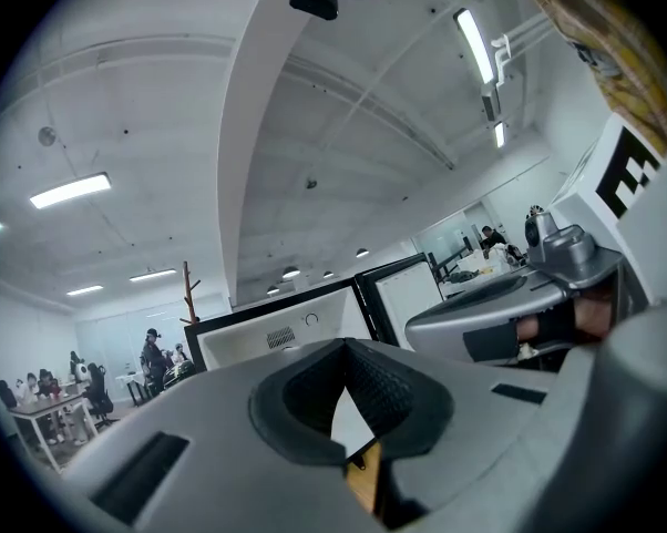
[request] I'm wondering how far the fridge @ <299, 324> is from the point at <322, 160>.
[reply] approx. 2.84 m
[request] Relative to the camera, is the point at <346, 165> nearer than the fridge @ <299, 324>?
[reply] no
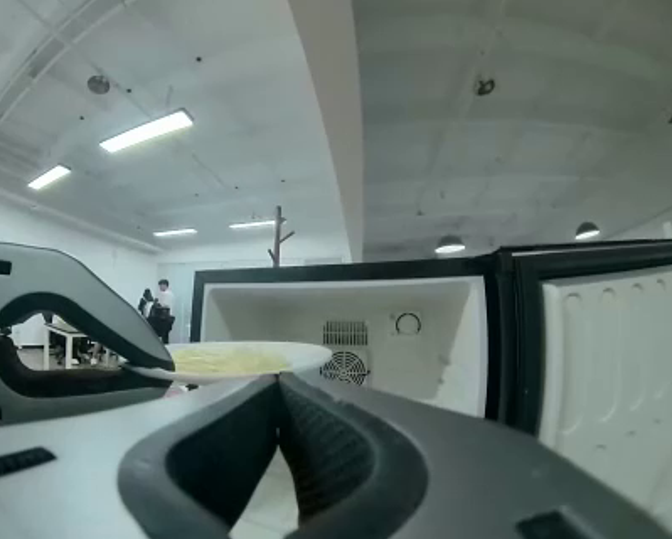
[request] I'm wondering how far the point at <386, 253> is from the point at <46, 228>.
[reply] approx. 7.46 m
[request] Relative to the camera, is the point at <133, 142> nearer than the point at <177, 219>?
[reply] yes
